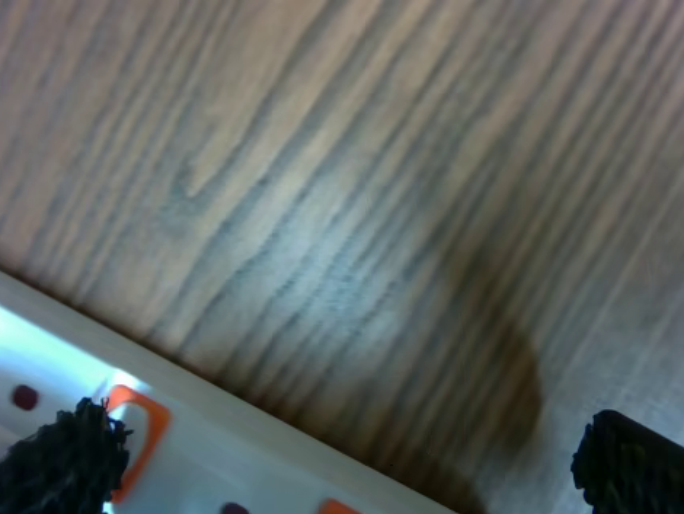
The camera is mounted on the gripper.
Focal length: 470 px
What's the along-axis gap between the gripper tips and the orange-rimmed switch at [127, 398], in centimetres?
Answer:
1.2 centimetres.
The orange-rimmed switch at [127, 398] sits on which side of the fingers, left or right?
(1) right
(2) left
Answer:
(2)
